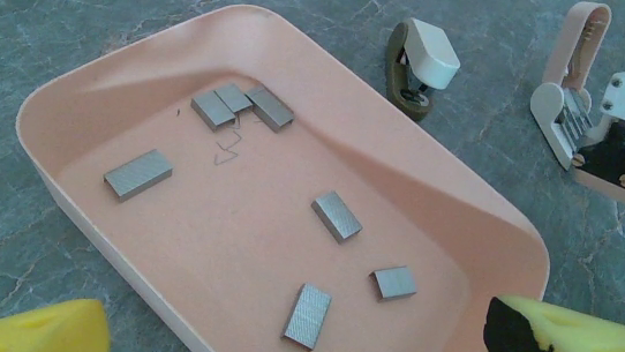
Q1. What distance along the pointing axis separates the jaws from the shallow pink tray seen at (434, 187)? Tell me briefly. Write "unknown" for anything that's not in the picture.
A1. Around 0.113 metres to go.

